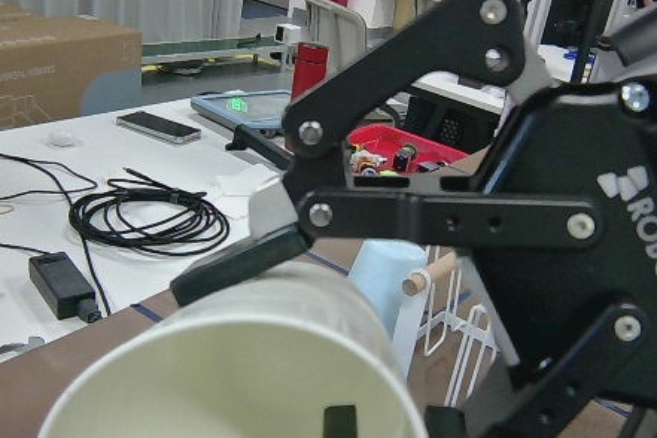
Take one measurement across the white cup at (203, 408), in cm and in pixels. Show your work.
Actual size ≈ 8.3 cm
Edge pixels: (52, 408), (414, 408)
Size in pixels = 414 − 52 = 362 px
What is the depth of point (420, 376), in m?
0.70
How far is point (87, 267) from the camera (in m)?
0.92
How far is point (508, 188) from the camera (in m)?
0.16
